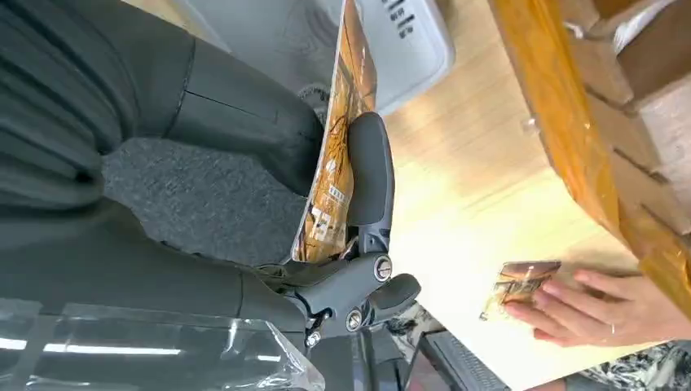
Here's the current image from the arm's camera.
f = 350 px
What's the depth to the sensor near (x=383, y=40) (cm)?
Roughly 14.3 centimetres
Camera-wise, the spot at (x=577, y=191) or the spot at (x=173, y=221), which is closer?
The spot at (x=577, y=191)
From this vantage point, how far off is the spot at (x=491, y=129) (cm)?
Roughly 21.1 centimetres
Estimate the distance between the camera and the spot at (x=551, y=310). In cm, please.
Roughly 30.9 centimetres
what is distance of the spot at (x=458, y=217) to the camera
In cm, please.
Roughly 25.2 centimetres
Less than 40 centimetres from the camera: is that where the spot at (x=499, y=266) is?
Yes
